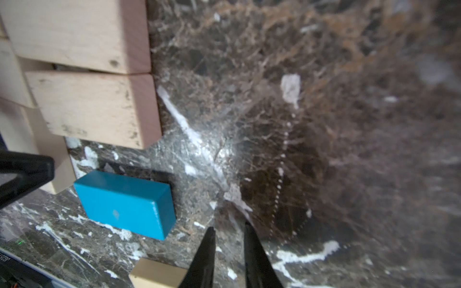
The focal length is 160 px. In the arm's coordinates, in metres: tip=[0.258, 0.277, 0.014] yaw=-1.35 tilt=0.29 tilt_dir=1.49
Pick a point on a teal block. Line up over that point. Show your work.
Teal block: at (125, 201)
Where the gripper would land: (232, 229)
Gap right in the image ~ -0.059 m
Gap up in the image ~ 0.018 m
Image right, in the arm's axes = (cos(yaw), sin(yaw)) = (cos(-1.35), sin(-1.35)) = (0.219, -0.976)
Image up, in the arm's axes = (-sin(yaw), cos(yaw)) = (0.976, 0.219)
Move = gap right * image right + gap up * image up = -0.059 * (0.219, -0.976) + 0.018 * (0.976, 0.219) = (0.005, 0.062) m
Target = tip + move = (0.258, 0.277) + (0.005, 0.062) = (0.263, 0.339) m
Length of the move = sqrt(0.005**2 + 0.062**2) = 0.062 m
Lined up before moving (within 0.02 m)? 0.062 >= 0.02, so no
